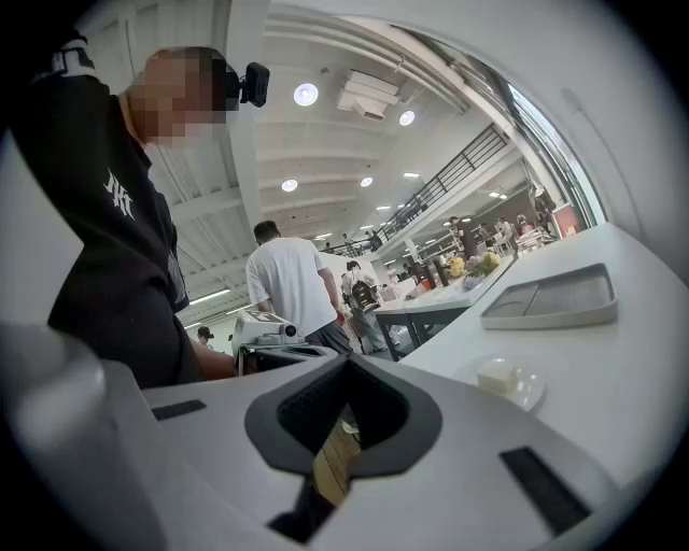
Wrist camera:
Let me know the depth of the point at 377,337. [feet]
Roughly 7.6 ft
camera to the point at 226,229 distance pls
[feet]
Roughly 7.1 ft
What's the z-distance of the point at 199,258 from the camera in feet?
Roughly 7.6 ft
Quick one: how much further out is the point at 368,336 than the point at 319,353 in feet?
Roughly 7.2 ft
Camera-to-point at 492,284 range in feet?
Roughly 2.0 ft
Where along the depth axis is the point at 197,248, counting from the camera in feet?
Roughly 6.9 ft
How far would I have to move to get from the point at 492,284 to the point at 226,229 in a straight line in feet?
Roughly 10.1 ft
